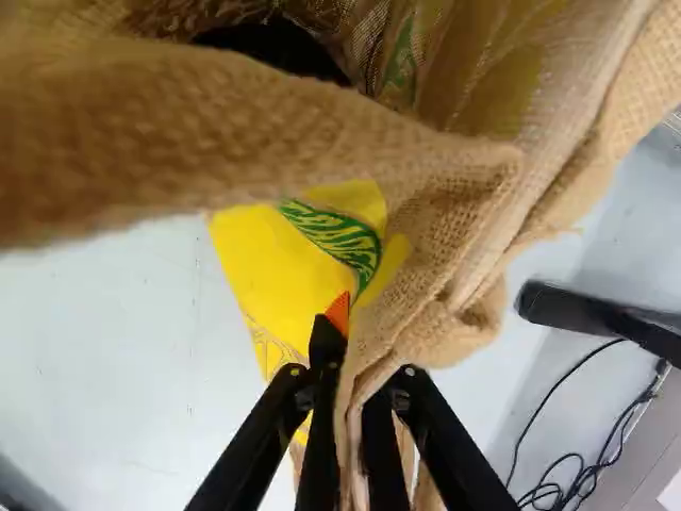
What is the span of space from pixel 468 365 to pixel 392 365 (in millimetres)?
457

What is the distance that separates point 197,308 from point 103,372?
149 mm

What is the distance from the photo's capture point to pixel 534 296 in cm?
41.5

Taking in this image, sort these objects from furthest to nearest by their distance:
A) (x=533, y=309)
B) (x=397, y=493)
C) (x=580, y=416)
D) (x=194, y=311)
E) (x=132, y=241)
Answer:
1. (x=580, y=416)
2. (x=533, y=309)
3. (x=194, y=311)
4. (x=132, y=241)
5. (x=397, y=493)

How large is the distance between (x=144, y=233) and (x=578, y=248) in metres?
0.64

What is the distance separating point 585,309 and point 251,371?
54.6cm

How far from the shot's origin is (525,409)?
54.7 centimetres

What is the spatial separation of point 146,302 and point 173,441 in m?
0.23

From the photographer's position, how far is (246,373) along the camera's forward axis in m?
0.36

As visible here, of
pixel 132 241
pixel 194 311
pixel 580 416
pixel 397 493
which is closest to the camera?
pixel 397 493

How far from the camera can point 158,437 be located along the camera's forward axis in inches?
14.45

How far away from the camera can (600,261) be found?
1.495 feet

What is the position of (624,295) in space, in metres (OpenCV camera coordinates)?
(0.554, 0.060, 0.503)

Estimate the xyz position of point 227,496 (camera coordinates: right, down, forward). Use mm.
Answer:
(-43, 81, 87)

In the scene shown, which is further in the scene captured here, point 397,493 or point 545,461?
point 545,461

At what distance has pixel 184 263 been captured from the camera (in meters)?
0.30

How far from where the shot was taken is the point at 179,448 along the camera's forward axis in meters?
0.38

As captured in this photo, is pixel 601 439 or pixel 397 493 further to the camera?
pixel 601 439

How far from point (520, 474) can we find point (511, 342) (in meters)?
0.42

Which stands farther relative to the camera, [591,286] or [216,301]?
[591,286]

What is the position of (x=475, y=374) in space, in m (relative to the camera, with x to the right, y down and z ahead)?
(0.233, 0.203, 0.475)

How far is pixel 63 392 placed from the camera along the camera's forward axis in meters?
0.32

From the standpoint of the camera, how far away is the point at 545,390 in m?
0.54
